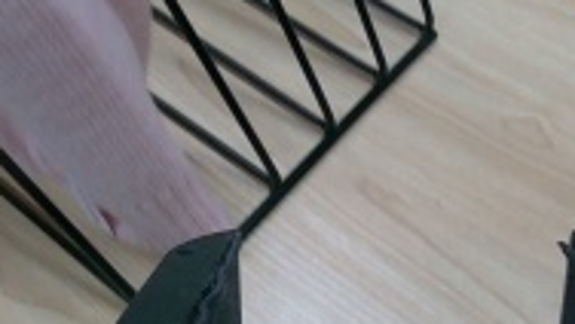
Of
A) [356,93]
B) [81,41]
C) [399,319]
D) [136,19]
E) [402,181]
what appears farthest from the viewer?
[356,93]

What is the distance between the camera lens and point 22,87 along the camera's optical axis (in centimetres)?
14.4

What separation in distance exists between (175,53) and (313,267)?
0.361ft

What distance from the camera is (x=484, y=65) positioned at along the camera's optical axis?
267 mm

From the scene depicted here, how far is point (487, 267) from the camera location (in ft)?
0.727

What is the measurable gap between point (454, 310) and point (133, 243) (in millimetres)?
110

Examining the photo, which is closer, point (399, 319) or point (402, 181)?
point (399, 319)

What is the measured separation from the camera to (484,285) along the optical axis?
0.218m

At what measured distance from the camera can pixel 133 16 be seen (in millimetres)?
165

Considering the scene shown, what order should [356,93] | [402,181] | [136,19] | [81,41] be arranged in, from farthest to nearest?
[356,93]
[402,181]
[136,19]
[81,41]

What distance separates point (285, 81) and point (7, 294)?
0.420 feet

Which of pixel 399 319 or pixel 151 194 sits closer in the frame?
pixel 151 194

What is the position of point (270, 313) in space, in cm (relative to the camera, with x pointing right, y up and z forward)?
(-0.5, -5.0, 21.8)

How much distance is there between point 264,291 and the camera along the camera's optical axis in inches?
8.75

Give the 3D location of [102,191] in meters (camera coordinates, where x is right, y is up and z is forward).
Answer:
(-0.049, -0.008, 0.183)

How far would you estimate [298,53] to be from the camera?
247 mm

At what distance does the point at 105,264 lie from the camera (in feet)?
0.753

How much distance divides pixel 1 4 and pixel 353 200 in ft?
0.466

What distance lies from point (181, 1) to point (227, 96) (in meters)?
0.081

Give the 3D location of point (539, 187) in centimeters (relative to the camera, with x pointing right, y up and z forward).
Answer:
(9.3, -0.9, 23.7)

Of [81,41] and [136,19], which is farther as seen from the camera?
[136,19]

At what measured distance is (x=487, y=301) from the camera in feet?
0.706

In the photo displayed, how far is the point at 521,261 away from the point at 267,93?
115mm
